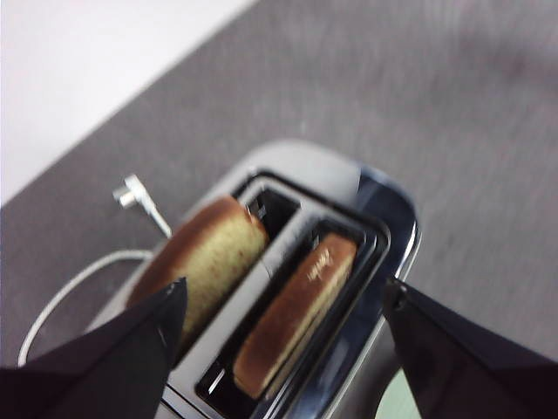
Query: Compared to 3 in, is the bread at (293, 314) wider? Answer yes or no.
Result: No
Query: What is the longest dimension of the bread at (293, 314)? Reply in plain English.
Result: It measures roughly 4.5 in.
